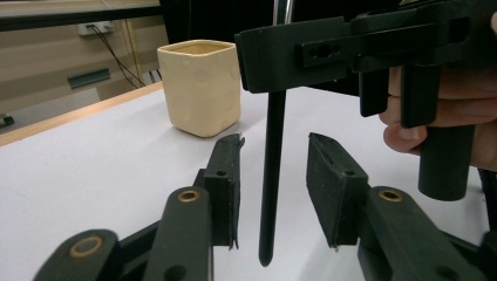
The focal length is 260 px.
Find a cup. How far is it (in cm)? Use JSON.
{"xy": [197, 61], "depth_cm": 27.8}
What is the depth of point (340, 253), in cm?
18.9
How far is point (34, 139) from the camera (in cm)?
34.2
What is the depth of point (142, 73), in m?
1.55
